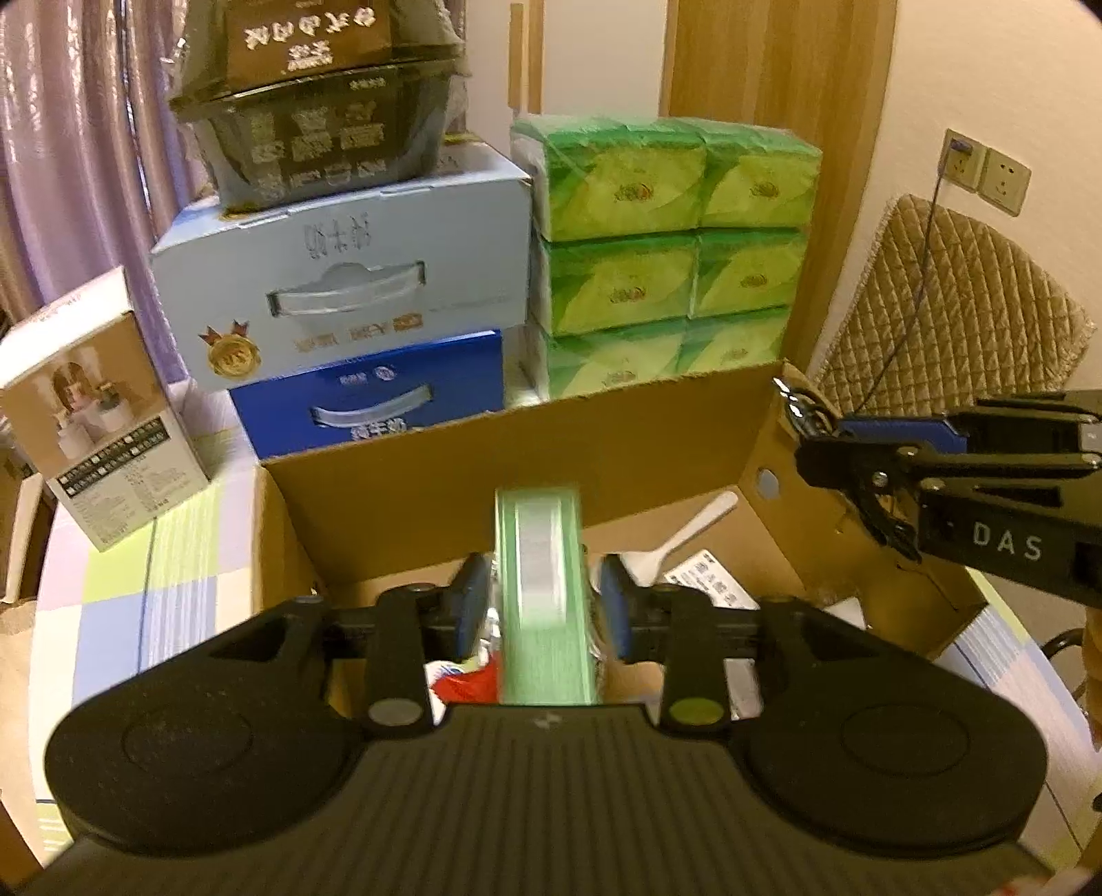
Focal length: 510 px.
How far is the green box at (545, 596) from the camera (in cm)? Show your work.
Physical size: about 2.1 cm
Edges: (501, 598), (586, 595)
Size in the image = sqrt((586 - 501)^2 + (598 - 595)^2) = 85 px
Depth = focal length * physical size / size in the image = 510 * 2.1 / 85 = 12.6 cm
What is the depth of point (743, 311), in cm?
45.4
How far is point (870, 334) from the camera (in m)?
0.77
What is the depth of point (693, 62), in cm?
48.0
